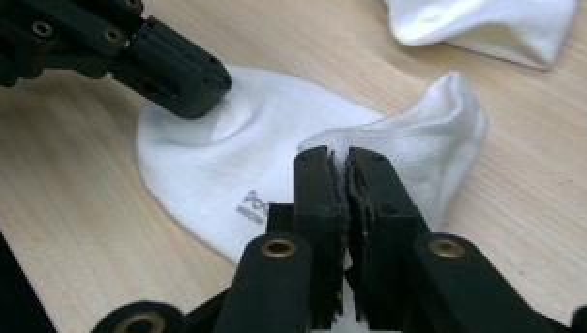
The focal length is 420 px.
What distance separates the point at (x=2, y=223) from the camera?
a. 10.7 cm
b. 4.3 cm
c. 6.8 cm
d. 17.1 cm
d.

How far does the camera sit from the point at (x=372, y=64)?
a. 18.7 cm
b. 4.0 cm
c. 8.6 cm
a.

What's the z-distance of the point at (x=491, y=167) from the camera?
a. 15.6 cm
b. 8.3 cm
a.

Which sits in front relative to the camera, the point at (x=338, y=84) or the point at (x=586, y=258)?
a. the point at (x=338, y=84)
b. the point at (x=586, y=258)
b.

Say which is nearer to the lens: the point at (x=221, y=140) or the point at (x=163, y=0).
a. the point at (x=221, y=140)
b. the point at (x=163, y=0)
a.

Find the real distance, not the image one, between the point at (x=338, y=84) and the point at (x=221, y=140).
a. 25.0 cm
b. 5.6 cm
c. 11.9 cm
b.

